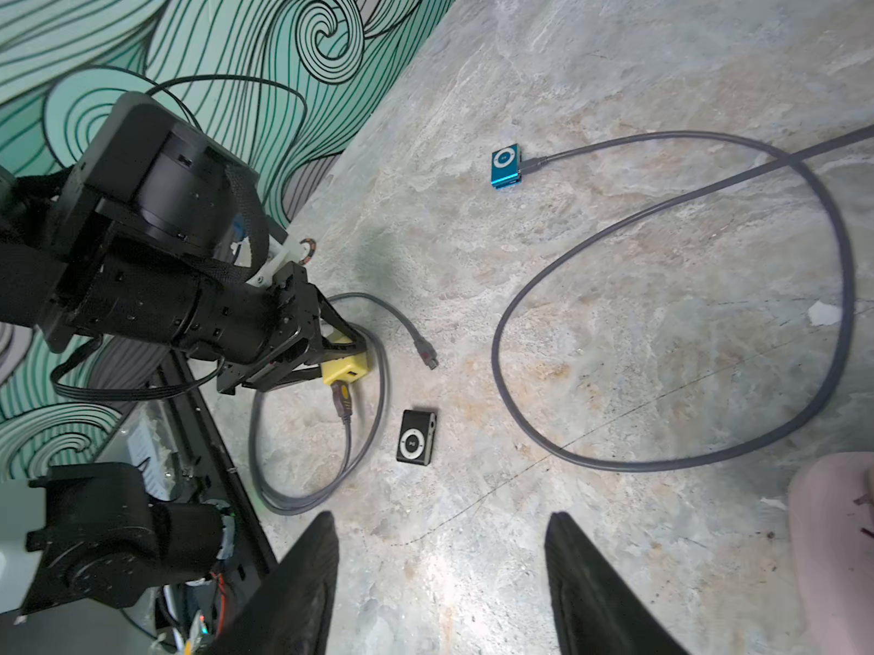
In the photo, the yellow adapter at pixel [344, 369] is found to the left of the gripper.
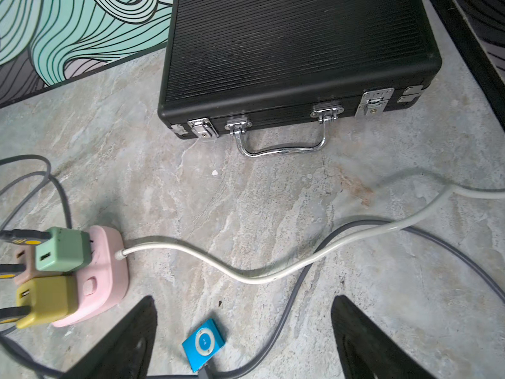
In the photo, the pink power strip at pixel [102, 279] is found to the left of the gripper.
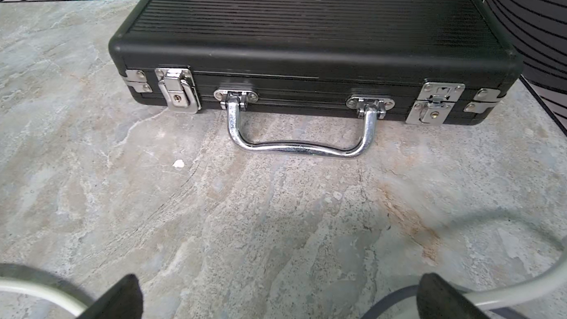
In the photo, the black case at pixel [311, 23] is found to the right of the gripper.
